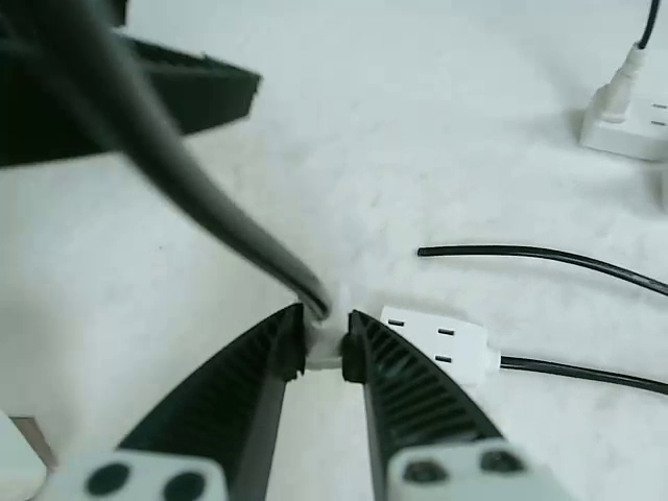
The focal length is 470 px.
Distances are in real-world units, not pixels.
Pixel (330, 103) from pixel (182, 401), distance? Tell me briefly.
My estimate is 24.1 centimetres.
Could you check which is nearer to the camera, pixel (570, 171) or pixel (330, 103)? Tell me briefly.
Pixel (570, 171) is nearer.
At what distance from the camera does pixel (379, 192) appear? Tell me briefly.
26.6 centimetres or so.
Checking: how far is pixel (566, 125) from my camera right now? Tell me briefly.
Maybe 27.3 centimetres.
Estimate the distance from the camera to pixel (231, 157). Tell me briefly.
Approximately 28.7 centimetres.
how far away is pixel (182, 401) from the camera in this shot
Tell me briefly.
Roughly 9.1 centimetres.
